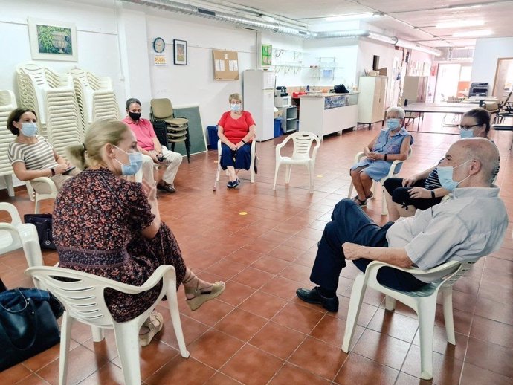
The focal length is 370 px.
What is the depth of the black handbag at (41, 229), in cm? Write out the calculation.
Edge pixels: (42, 213), (42, 250)
Physical size ≈ 29.7 cm
Size in pixels = 250 − 213 = 37 px
Depth = focal length × physical size ÷ size in pixels = 370 × 29.7 ÷ 37 = 297.0 cm
